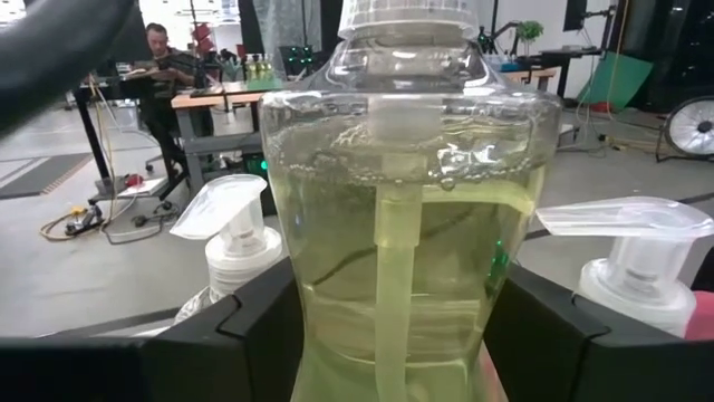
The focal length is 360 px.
**What is the distance between the camera and the surface at x=223, y=155? Use m.**
2.82 m

**What is the distance between the camera and the surface at x=360, y=125? Use m.**
0.07 m

**What is the distance between the camera and the surface at x=145, y=242? Use m.**
2.42 m

**What is the distance between the camera and the surface at x=252, y=20? Use m.**
3.25 m

**What is the distance between the camera and the surface at x=628, y=40? Use m.**
4.39 m

**What is the distance between the camera and the surface at x=609, y=295? Use m.**
0.11 m

**camera to the surface at x=444, y=270 distance pls
Use m.**
0.08 m

**Calculate the distance from the surface at x=252, y=20 to the surface at x=444, y=270. Use m.**
3.72 m

